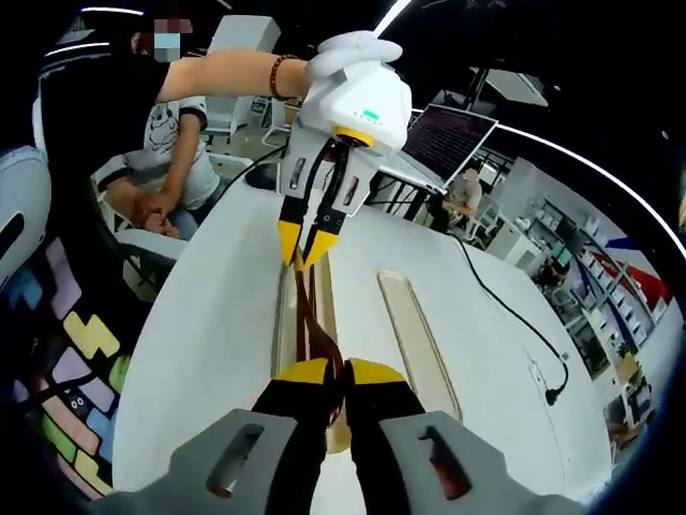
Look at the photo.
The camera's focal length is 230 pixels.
Work out how far the surface at 255,413 is from the surface at 378,259. Report lengths in m. Return JSON.
Answer: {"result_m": 0.325}
Which is closer: the surface at 255,413, the surface at 250,128? Return JSON.
Answer: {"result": "surface at 255,413"}
Find the distance between the surface at 250,128 and the surface at 371,104. Report lengths in m. Return JSON.
Answer: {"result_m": 4.464}
which one is more distant the surface at 371,104 or the surface at 222,104
Return JSON.
Answer: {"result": "surface at 222,104"}
Give me the depth of the surface at 474,84. Report lengths in m. Return JSON.
Answer: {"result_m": 0.457}
